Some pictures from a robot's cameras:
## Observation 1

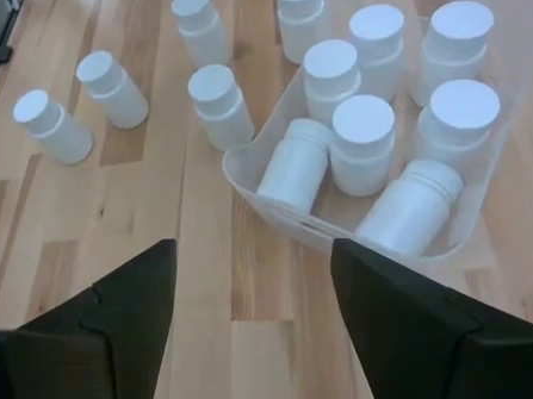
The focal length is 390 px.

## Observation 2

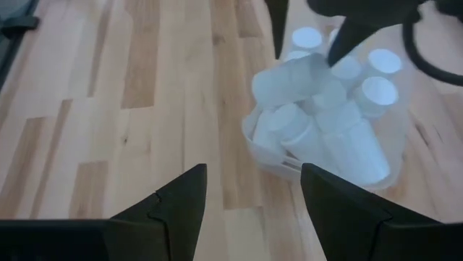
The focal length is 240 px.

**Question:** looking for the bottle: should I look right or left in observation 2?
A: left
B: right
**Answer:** B: right

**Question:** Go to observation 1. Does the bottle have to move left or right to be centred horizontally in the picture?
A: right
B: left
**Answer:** A: right

